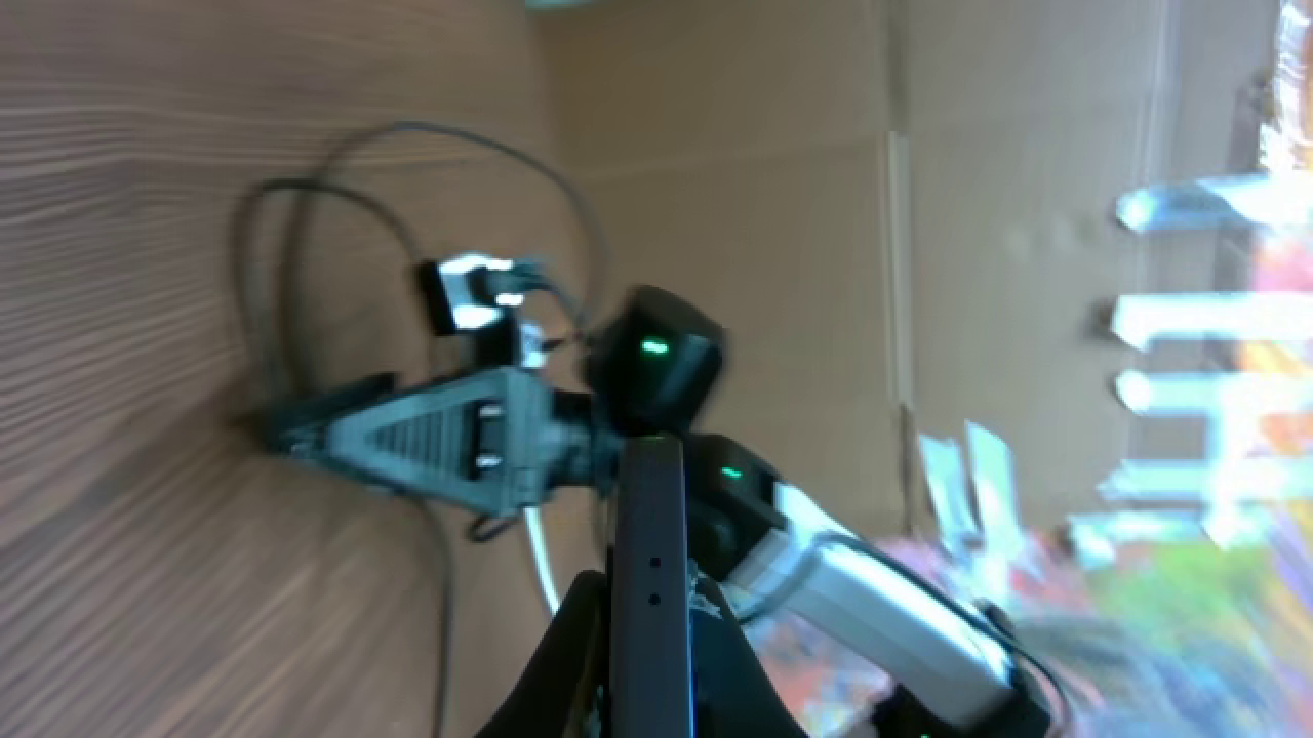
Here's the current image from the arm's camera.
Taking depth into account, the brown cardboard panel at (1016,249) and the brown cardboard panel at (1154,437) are 34.8 centimetres apart.
